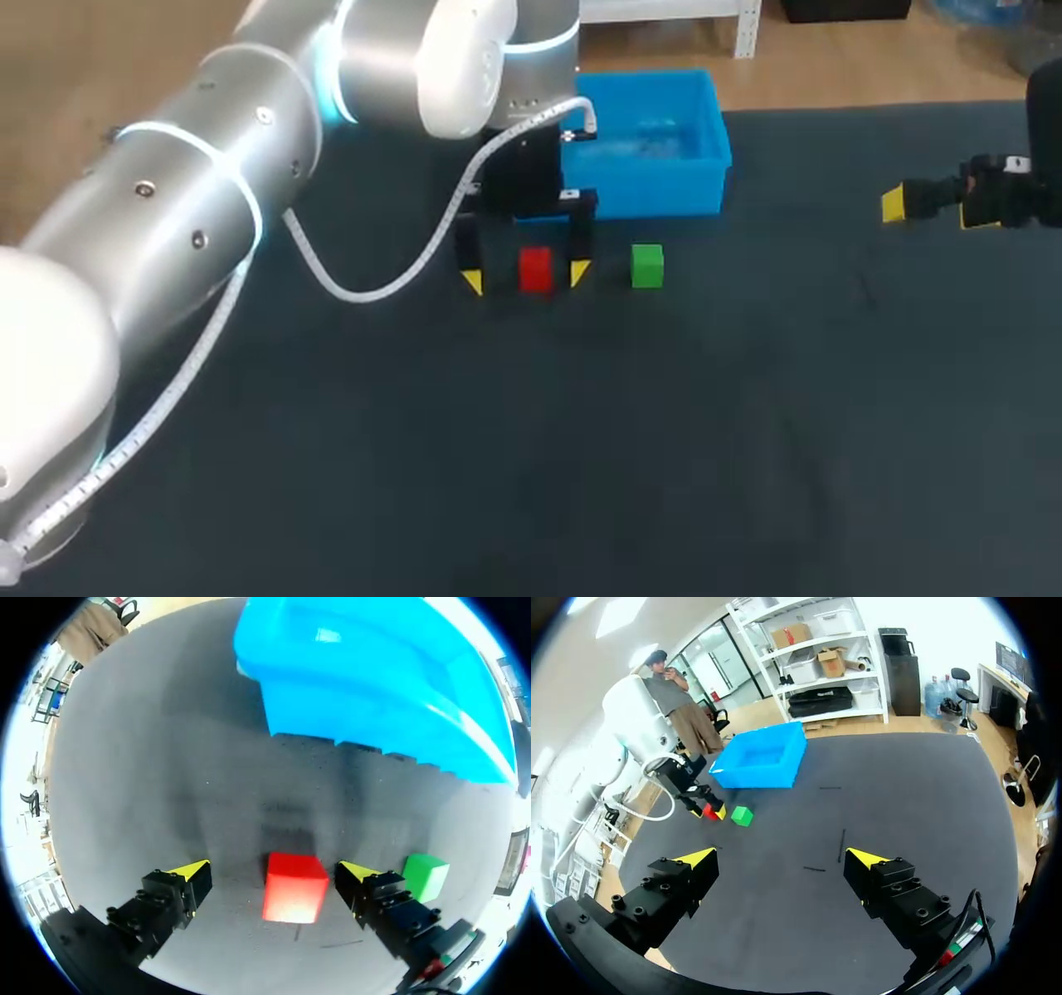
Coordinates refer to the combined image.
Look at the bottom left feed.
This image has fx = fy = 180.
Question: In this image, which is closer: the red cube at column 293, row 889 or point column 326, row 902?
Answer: The red cube at column 293, row 889.

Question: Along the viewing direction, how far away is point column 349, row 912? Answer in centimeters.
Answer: 10 cm.

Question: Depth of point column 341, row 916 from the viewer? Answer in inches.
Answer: 4 in.

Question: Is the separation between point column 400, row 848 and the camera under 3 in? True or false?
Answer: False.

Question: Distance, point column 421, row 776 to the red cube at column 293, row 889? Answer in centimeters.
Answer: 12 cm.

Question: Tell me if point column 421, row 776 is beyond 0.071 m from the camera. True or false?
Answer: True.

